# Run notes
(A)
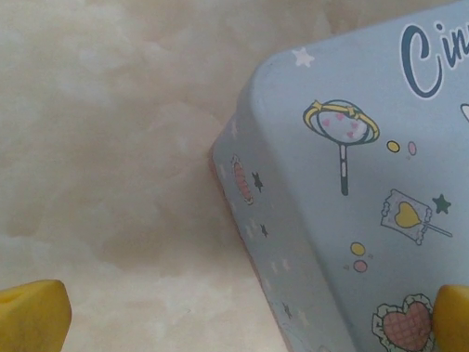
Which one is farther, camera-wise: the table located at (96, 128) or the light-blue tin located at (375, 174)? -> table
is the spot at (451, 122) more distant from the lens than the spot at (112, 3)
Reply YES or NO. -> NO
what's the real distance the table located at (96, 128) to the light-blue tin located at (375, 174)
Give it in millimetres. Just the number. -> 114
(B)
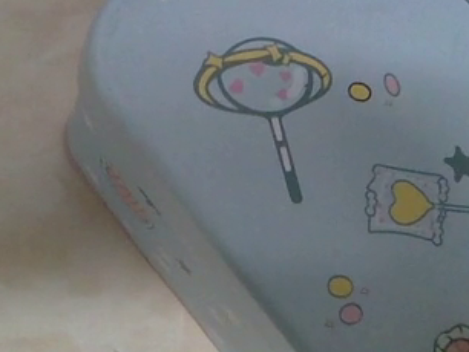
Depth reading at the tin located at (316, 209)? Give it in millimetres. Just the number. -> 96
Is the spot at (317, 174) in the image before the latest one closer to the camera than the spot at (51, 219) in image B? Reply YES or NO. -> YES
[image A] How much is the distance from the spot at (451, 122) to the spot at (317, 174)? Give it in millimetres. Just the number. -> 49
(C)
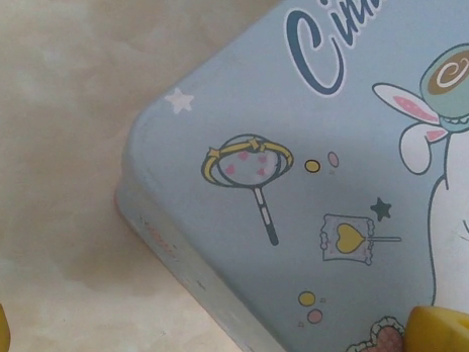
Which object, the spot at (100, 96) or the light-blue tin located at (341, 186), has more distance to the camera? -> spot at (100, 96)
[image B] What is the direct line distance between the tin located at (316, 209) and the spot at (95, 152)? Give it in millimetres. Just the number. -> 50
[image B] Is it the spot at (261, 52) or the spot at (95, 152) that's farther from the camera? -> spot at (95, 152)
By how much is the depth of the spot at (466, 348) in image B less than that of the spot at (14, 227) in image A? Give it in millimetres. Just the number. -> 41
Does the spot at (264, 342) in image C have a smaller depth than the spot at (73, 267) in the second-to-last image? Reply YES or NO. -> YES
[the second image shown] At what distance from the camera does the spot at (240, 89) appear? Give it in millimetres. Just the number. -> 94
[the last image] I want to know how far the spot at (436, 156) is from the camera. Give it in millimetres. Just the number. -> 114
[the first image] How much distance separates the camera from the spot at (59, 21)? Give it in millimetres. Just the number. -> 161
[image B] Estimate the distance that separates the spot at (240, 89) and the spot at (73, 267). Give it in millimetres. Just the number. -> 80
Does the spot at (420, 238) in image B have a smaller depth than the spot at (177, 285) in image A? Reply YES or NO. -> YES
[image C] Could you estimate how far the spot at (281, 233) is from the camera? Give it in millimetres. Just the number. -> 94
